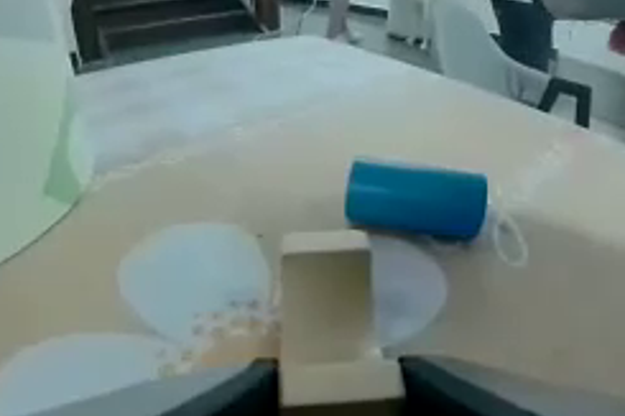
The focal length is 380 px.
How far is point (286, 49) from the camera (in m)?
0.473
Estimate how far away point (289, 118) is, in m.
0.287
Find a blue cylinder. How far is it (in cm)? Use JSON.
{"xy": [419, 202], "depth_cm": 16.3}
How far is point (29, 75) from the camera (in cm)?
14.4
